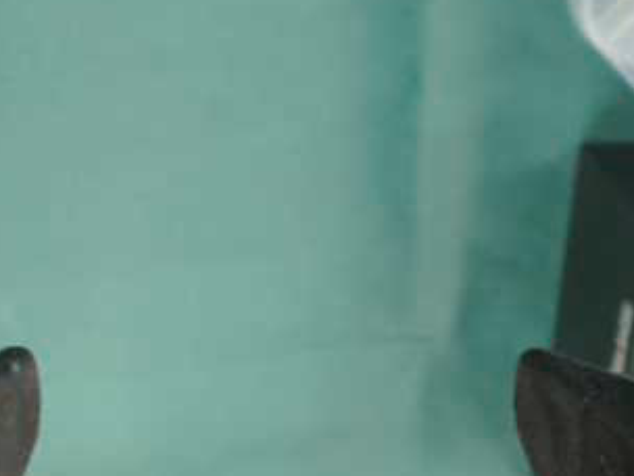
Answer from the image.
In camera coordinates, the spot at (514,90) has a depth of 42 cm.
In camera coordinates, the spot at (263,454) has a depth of 46 cm.
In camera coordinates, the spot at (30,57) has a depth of 39 cm.
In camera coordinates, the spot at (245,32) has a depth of 40 cm.
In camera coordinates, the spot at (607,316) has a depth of 41 cm.
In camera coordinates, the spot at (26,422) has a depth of 16 cm.
